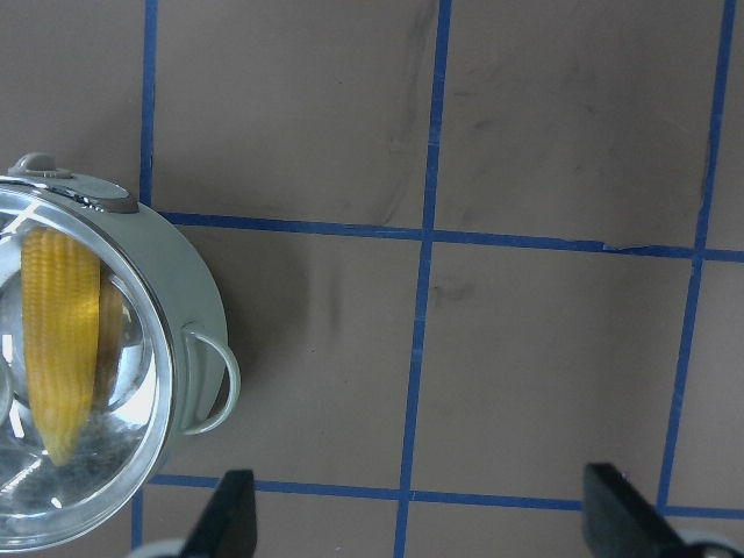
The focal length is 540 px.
> Specify the displacement of the fingertips to the corn at (61, 272), resolved along the gripper's left-right, up-down and forward-back axes.
Options: right by 9 in, then up by 2 in, then forward by 9 in | left by 9 in, then down by 2 in, then forward by 9 in | right by 9 in, then down by 2 in, then forward by 9 in | left by 9 in, then up by 2 in, then forward by 9 in
left by 9 in, then up by 2 in, then forward by 9 in
> you're the gripper. is the pot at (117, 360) less than 6 in from your fingertips?
Options: Yes | No
No
